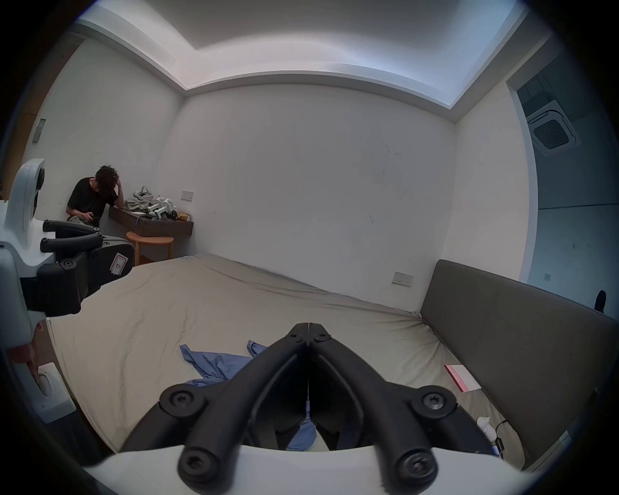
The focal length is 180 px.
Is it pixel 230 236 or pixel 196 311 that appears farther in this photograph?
pixel 230 236

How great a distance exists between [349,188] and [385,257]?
2.045 ft

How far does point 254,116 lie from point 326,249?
1.467 meters

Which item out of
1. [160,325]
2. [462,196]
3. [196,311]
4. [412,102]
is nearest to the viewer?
[160,325]

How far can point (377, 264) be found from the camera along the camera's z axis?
54.79 inches

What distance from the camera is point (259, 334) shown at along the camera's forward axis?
694 millimetres

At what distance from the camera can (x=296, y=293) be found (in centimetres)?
123.7

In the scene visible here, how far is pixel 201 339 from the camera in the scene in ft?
1.753

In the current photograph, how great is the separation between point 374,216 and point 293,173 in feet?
2.456

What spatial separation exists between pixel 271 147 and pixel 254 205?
546 millimetres

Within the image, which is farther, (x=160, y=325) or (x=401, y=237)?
(x=401, y=237)

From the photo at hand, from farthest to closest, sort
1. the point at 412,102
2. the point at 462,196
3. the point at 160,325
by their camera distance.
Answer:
the point at 412,102 > the point at 462,196 > the point at 160,325

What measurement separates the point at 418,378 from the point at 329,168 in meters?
1.493

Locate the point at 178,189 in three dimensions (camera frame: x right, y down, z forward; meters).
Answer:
(-1.471, -0.647, 1.636)

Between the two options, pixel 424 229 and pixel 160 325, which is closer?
pixel 160 325

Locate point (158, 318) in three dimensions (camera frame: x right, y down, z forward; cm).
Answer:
(-60.2, 28.2, 52.9)

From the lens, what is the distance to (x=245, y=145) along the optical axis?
4.855 ft

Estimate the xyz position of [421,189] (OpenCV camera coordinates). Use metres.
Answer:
(0.927, -0.480, 1.288)

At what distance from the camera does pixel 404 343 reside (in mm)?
841

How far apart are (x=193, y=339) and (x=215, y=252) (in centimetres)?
121.5

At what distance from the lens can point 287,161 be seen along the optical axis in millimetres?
1437

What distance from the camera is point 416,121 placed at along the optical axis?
4.042ft

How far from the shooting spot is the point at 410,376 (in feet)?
1.865
